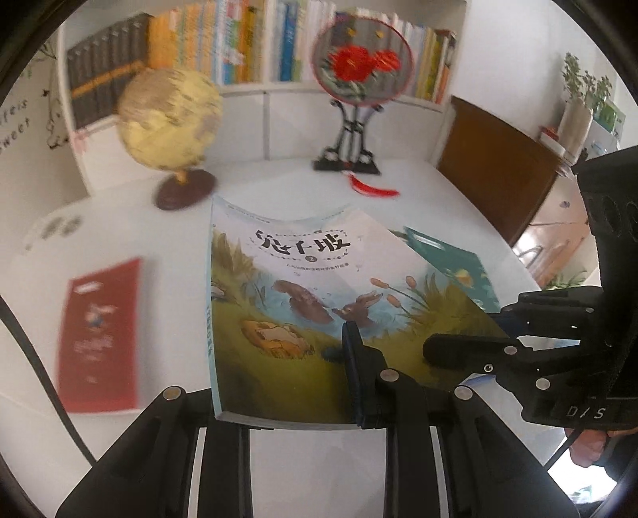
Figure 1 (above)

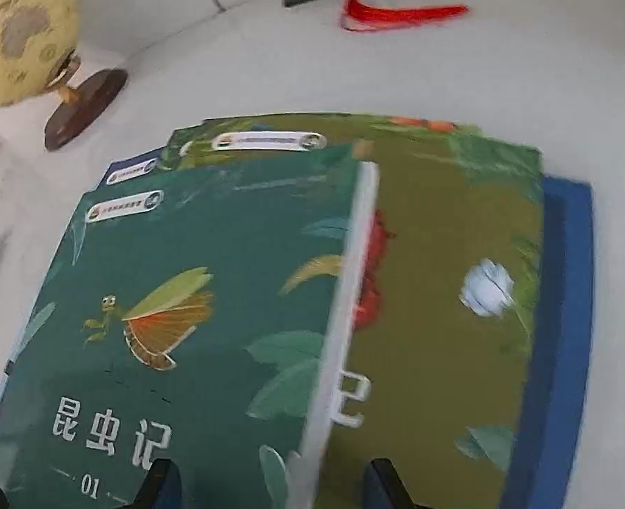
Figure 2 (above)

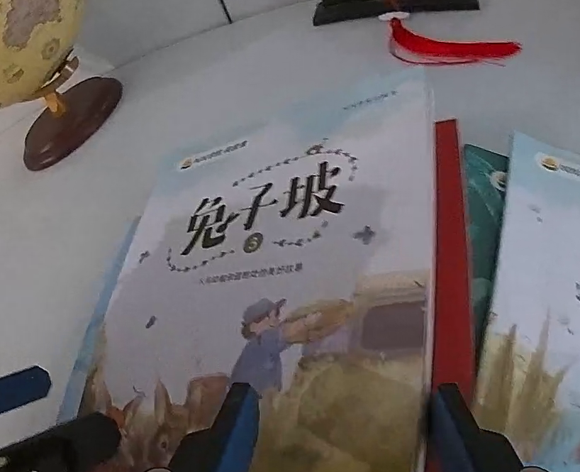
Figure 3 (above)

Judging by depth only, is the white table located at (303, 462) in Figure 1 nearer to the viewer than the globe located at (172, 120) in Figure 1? yep
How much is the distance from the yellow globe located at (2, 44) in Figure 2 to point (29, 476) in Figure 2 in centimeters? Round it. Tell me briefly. Just about 40 centimeters.
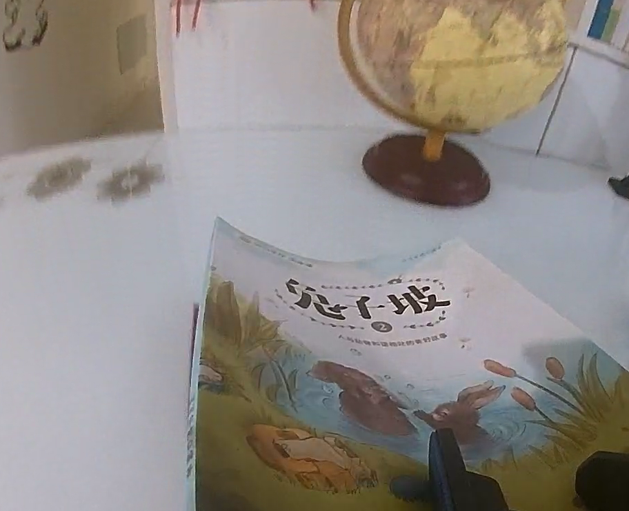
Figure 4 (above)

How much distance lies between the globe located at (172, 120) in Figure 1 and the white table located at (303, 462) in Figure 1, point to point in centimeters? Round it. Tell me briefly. About 44 centimeters.
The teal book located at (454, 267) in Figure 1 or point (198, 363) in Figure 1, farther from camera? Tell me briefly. Looks like the teal book located at (454, 267) in Figure 1.
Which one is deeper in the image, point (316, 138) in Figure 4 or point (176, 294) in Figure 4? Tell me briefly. That would be point (316, 138) in Figure 4.
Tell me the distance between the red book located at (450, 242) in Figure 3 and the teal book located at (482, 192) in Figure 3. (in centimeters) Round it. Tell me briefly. Best guess: 5 centimeters.
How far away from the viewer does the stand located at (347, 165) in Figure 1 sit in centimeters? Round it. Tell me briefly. I'd say 53 centimeters.
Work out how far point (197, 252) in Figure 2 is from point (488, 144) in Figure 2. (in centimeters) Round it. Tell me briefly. Somewhere around 12 centimeters.
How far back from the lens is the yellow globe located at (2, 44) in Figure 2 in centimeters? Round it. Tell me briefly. Its depth is about 31 centimeters.
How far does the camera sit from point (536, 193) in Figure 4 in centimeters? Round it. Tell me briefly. Roughly 44 centimeters from the viewpoint.
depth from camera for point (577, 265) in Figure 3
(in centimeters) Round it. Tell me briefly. Maybe 14 centimeters.
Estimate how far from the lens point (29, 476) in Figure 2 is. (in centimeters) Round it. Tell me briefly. 14 centimeters.
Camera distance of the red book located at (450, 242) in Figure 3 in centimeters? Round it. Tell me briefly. 14 centimeters.
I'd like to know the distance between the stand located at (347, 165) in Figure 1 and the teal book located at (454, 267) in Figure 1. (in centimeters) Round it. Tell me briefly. 33 centimeters
